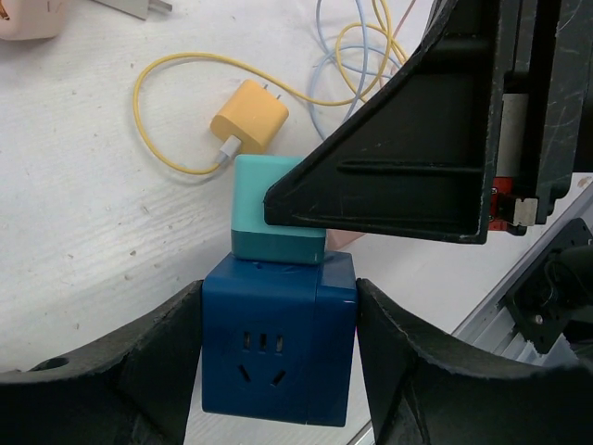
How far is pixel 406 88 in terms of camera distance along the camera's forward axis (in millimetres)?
122

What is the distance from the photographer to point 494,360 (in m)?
0.070

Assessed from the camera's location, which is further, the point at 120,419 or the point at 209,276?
the point at 209,276

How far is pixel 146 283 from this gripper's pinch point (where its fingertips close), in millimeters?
115

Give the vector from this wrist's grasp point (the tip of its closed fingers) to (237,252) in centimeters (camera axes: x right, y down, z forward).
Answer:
(-1.9, -1.3, 0.3)

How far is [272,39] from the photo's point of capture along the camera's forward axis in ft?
1.038

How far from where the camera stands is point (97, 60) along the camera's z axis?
0.795ft

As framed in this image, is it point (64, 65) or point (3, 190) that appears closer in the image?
point (3, 190)

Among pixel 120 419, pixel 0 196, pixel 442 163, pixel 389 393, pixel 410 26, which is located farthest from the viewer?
pixel 410 26

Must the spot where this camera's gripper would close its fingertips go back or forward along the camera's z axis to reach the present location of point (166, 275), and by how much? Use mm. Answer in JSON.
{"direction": "forward", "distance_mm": 79}

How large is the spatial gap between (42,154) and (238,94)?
129 mm

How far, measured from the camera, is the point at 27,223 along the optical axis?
7.92 inches

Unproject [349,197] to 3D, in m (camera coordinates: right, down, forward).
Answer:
(0.018, -0.011, 0.134)

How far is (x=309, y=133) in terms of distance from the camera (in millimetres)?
307

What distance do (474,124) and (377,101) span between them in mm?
33

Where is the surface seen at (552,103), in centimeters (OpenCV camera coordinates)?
(7.5, -3.7, 10.7)

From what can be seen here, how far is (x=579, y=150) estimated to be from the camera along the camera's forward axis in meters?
0.122

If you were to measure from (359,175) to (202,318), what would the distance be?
0.254ft

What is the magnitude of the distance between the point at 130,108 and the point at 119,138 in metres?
0.024

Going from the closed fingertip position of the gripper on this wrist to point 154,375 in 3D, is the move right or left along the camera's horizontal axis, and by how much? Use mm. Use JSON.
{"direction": "left", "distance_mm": 30}

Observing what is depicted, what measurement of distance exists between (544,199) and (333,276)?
0.251 feet

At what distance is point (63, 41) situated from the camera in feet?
0.772

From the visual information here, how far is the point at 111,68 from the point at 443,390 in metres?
0.277

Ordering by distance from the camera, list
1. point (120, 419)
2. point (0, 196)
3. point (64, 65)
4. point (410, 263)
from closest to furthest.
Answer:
point (120, 419)
point (0, 196)
point (64, 65)
point (410, 263)

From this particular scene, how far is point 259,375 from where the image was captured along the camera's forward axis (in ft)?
0.430

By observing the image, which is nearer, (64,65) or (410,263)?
(64,65)

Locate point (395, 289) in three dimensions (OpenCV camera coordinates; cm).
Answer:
(7.8, 5.4, 30.6)
